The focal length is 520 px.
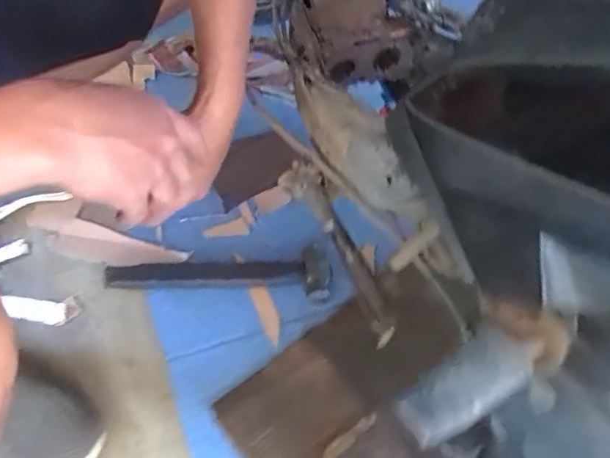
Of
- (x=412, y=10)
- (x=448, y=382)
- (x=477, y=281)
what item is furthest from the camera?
(x=412, y=10)

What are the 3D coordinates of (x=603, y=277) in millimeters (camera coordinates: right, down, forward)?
(148, 24, 266)

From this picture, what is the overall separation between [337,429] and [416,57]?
0.52 meters

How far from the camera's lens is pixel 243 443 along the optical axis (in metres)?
0.59

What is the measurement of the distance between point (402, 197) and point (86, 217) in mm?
523

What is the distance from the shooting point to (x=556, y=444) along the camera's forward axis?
0.35 metres

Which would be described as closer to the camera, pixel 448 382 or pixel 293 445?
pixel 448 382

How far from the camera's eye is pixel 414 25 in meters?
0.75

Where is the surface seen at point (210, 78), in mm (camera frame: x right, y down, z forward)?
(-81, -128, 436)

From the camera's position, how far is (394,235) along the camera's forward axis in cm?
52.7

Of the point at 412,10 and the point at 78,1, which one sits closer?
the point at 78,1

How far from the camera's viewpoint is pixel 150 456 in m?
0.59

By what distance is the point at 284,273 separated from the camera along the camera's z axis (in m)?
0.74

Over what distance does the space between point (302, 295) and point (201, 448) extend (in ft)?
0.78

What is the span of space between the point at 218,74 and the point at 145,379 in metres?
0.40

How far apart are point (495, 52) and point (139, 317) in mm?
541

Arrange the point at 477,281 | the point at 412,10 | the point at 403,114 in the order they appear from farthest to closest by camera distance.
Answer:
the point at 412,10 > the point at 403,114 > the point at 477,281

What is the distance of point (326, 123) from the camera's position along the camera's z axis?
577mm

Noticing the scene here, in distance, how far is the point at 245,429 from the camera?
602mm

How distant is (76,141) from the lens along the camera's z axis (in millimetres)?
283

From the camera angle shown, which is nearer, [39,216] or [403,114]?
[403,114]

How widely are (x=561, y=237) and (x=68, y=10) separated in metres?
0.59

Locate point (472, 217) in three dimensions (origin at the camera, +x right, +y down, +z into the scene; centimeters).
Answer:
(10.2, -0.7, 32.2)
